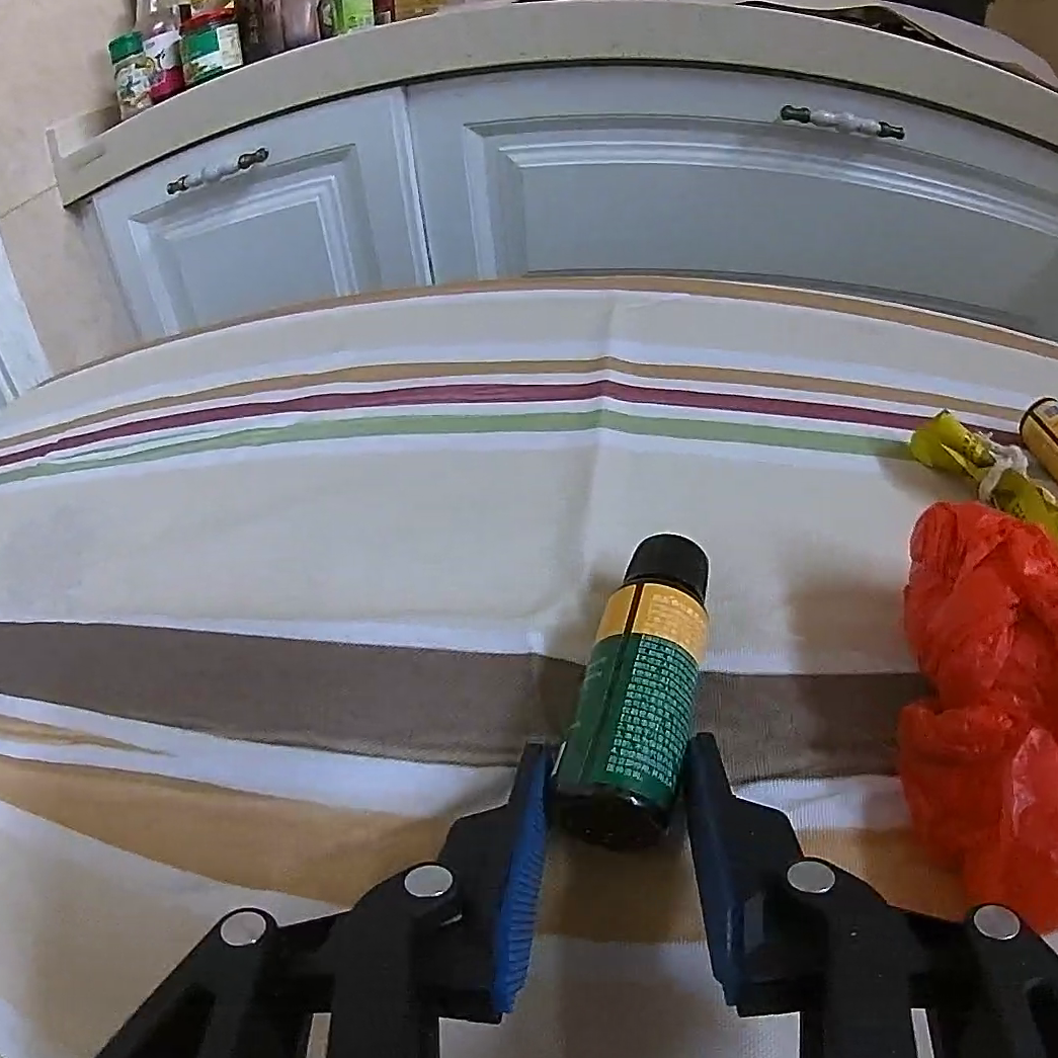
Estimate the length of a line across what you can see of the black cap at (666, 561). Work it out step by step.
Actual size ≈ 1.8 cm
Opposite edges: (634, 553), (708, 573)
Apparent size = √((708 - 634)² + (573 - 553)²) = 77 px
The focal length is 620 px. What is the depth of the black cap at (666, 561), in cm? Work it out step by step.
Distance = focal length · actual size / apparent size = 620 · 1.8 / 77 = 14.5 cm
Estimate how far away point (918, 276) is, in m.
0.536
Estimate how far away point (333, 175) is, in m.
0.431
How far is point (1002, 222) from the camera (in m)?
0.467
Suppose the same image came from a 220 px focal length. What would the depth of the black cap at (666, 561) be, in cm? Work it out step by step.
Distance = focal length · actual size / apparent size = 220 · 1.8 / 77 = 5.1 cm
